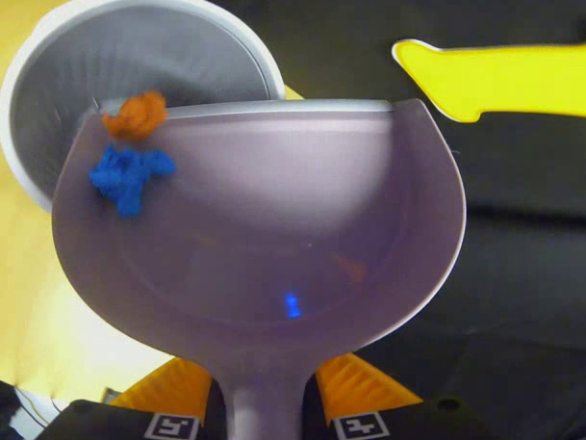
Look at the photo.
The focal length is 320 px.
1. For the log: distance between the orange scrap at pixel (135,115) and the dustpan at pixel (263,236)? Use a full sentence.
The direct distance between the orange scrap at pixel (135,115) and the dustpan at pixel (263,236) works out to 110 millimeters.
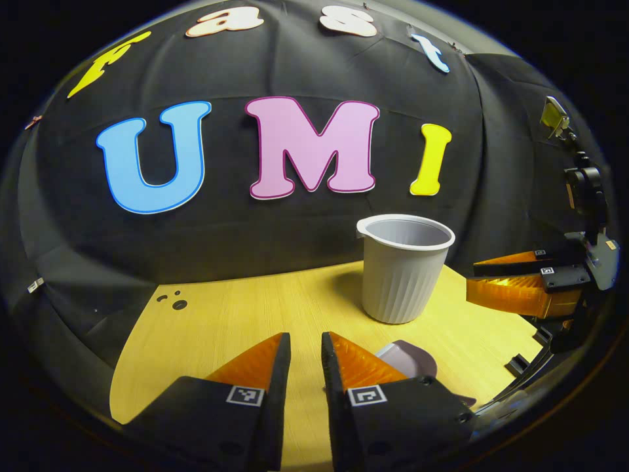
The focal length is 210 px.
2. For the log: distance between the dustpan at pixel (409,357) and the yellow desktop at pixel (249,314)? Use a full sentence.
The direct distance between the dustpan at pixel (409,357) and the yellow desktop at pixel (249,314) works out to 403 millimeters.
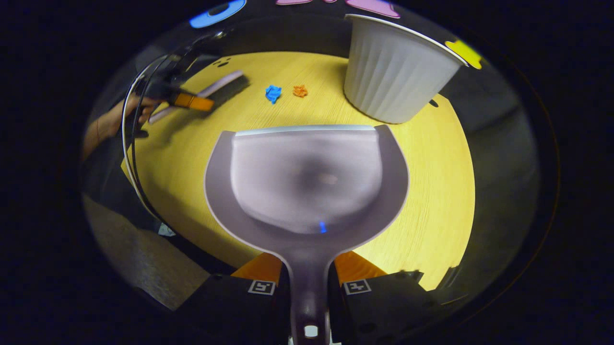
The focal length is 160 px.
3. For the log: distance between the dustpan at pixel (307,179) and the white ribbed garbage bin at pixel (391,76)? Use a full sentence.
The direct distance between the dustpan at pixel (307,179) and the white ribbed garbage bin at pixel (391,76) works out to 194 millimeters.
